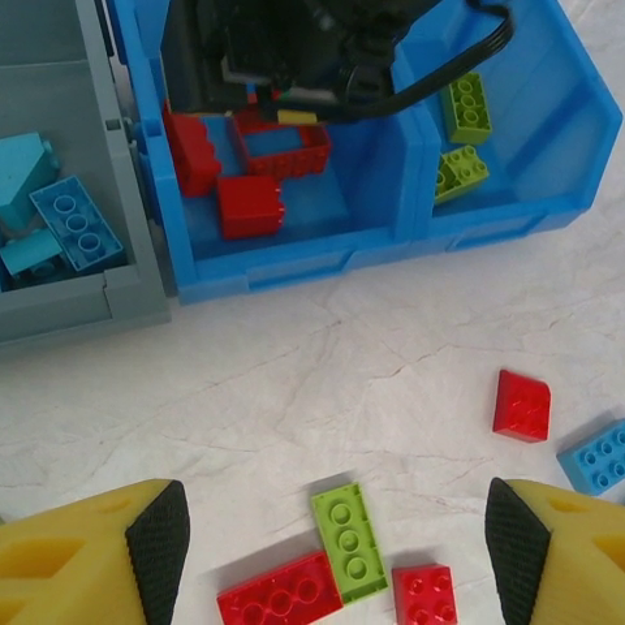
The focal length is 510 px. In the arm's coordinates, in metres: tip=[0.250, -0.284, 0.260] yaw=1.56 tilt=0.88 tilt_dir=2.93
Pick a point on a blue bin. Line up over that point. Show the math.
Blue bin: pixel (315, 267)
Where the gripper would land: (242, 524)
Offset right in the image ≈ 0.034 m
Offset up in the image ≈ 0.154 m
Image right, in the arm's axes = (cos(yaw), sin(yaw)) = (cos(1.56), sin(1.56)) = (0.011, 1.000)
Image up, in the arm's axes = (-sin(yaw), cos(yaw)) = (-1.000, 0.011)
Move = offset right × image right + offset up × image up = 0.034 × (0.011, 1.000) + 0.154 × (-1.000, 0.011) = (-0.154, 0.036) m
Target = tip + move = (0.250, -0.284) + (-0.154, 0.036) = (0.096, -0.248) m
Distance to move = √((-0.154)² + 0.036²) = 0.158 m
Lined up before the move (within 0.02 m)? 0.158 ≥ 0.02, so no
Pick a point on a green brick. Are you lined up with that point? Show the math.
Green brick: pixel (348, 554)
Where the gripper would land: (242, 524)
Offset right in the image ≈ 0.063 m
Offset up in the image ≈ -0.017 m
Image right, in the arm's axes = (cos(yaw), sin(yaw)) = (cos(1.56), sin(1.56)) = (0.011, 1.000)
Image up, in the arm's axes = (-sin(yaw), cos(yaw)) = (-1.000, 0.011)
Move = offset right × image right + offset up × image up = 0.063 × (0.011, 1.000) + (-0.017) × (-1.000, 0.011) = (0.018, 0.063) m
Target = tip + move = (0.250, -0.284) + (0.018, 0.063) = (0.268, -0.221) m
Distance to move = √(0.018² + 0.063²) = 0.066 m
Lined up (within 0.02 m)? 0.066 ≥ 0.02, so no
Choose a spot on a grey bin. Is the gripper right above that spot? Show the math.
Grey bin: pixel (55, 306)
Where the gripper would land: (242, 524)
Offset right in the image ≈ -0.111 m
Offset up in the image ≈ 0.108 m
Image right, in the arm's axes = (cos(yaw), sin(yaw)) = (cos(1.56), sin(1.56)) = (0.011, 1.000)
Image up, in the arm's axes = (-sin(yaw), cos(yaw)) = (-1.000, 0.011)
Move = offset right × image right + offset up × image up = -0.111 × (0.011, 1.000) + 0.108 × (-1.000, 0.011) = (-0.109, -0.110) m
Target = tip + move = (0.250, -0.284) + (-0.109, -0.110) = (0.141, -0.394) m
Distance to move = √((-0.109)² + (-0.110)²) = 0.155 m
Lined up (within 0.02 m)? 0.155 ≥ 0.02, so no
